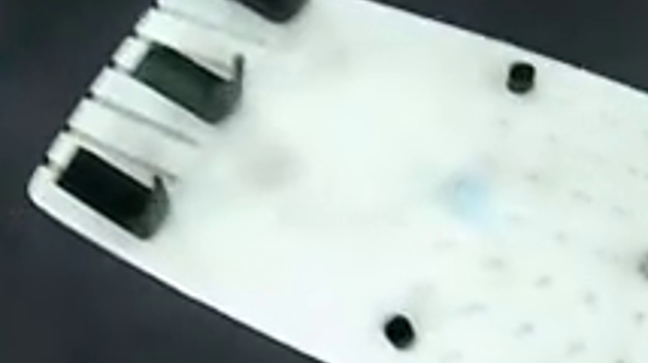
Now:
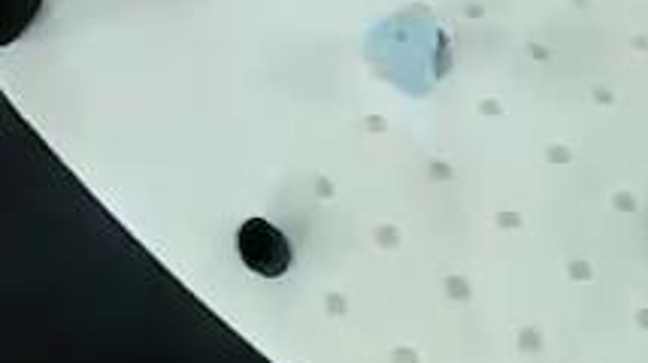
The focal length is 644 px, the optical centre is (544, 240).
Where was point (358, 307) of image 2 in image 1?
[469, 355]
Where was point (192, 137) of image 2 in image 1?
[326, 277]
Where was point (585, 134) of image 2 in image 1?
[574, 220]
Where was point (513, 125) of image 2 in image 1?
[530, 225]
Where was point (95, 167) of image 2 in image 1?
[257, 311]
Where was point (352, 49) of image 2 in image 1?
[417, 201]
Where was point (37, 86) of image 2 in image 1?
[183, 265]
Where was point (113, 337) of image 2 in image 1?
out of view
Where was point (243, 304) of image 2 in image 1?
out of view
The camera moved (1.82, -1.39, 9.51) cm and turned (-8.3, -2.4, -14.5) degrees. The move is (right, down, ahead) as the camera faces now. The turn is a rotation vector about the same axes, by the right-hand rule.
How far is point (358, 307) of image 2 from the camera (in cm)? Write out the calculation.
Same point in image 1: (469, 355)
Lens distortion: small
With the camera's turn undone = (469, 355) rotated by (8.3, 2.4, 14.5) degrees = (483, 243)
Disparity in x = 483 - 358 = 125 px
Pixels from centre = 483 - 544 = -61 px
Depth = (focal length · move right - pixels from centre · move ahead) / disparity = (644 · 1.82 - (-61) · 9.51) / 125 = (1172.08 - (-580.11)) / 125 = 1752.19 / 125 = 14.0 cm
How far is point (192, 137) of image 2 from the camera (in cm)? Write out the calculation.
Same point in image 1: (326, 277)
Lens distortion: too large to triangulate
Depth by eye ≈ 14.3 cm
